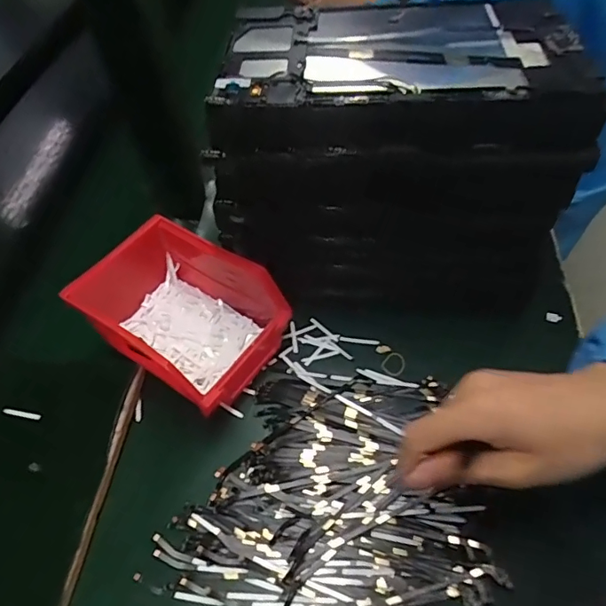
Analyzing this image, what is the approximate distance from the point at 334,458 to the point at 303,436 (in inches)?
1.11

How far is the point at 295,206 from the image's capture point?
14.20 inches

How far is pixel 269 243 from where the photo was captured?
0.389 metres

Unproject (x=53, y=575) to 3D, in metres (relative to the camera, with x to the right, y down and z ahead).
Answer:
(-0.160, 0.175, 0.309)

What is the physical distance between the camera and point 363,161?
32.2 centimetres

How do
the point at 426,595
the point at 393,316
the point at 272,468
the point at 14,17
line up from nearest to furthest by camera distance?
1. the point at 426,595
2. the point at 272,468
3. the point at 393,316
4. the point at 14,17

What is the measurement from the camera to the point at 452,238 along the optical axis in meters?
0.362

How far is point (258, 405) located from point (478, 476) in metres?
0.176

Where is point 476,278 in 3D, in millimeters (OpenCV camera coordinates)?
(133, -19, 384)

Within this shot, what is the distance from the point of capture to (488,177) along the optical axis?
1.057ft

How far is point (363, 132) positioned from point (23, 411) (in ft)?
1.062

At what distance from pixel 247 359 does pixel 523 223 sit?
219 millimetres

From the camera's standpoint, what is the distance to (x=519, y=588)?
11.52 inches

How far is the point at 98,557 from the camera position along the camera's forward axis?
1.027 feet

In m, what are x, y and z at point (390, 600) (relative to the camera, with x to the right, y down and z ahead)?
(0.053, 0.179, 0.294)

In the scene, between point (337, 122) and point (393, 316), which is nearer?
point (337, 122)

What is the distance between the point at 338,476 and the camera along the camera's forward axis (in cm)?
33.9

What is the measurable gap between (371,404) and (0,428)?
0.282 metres

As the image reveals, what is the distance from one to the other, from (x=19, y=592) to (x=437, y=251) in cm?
36.2

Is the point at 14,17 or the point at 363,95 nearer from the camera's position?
the point at 363,95

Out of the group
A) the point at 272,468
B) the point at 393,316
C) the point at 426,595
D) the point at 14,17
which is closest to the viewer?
the point at 426,595

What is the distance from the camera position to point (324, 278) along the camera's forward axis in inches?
15.95

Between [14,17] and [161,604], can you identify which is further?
[14,17]
